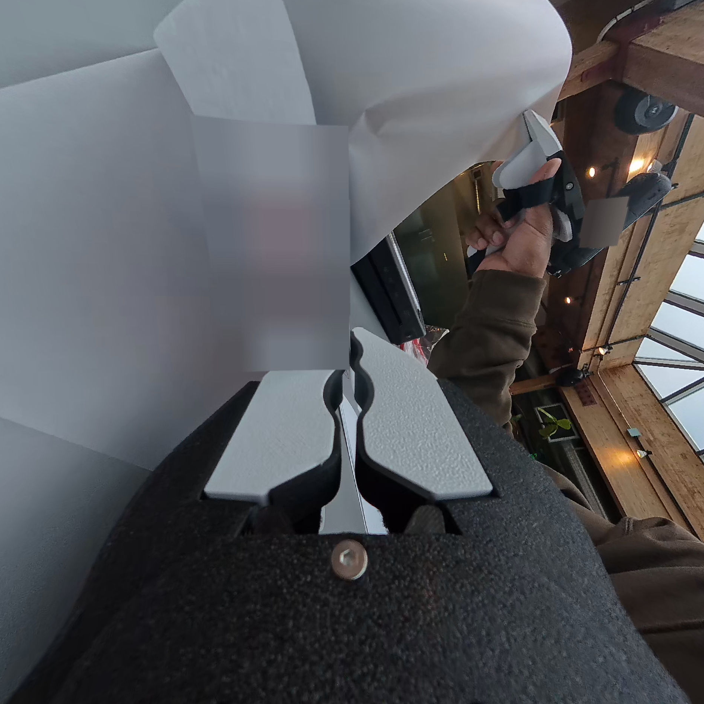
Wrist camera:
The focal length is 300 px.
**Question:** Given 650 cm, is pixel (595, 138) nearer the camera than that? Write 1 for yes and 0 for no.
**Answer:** 1

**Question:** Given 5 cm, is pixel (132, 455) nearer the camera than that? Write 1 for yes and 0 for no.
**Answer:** 0

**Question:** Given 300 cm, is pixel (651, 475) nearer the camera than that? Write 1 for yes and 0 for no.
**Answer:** 0

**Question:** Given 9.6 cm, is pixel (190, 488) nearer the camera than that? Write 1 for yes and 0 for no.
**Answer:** 1

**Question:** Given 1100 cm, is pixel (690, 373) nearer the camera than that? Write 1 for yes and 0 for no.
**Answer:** 1

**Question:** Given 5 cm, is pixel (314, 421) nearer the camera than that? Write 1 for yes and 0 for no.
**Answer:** 0

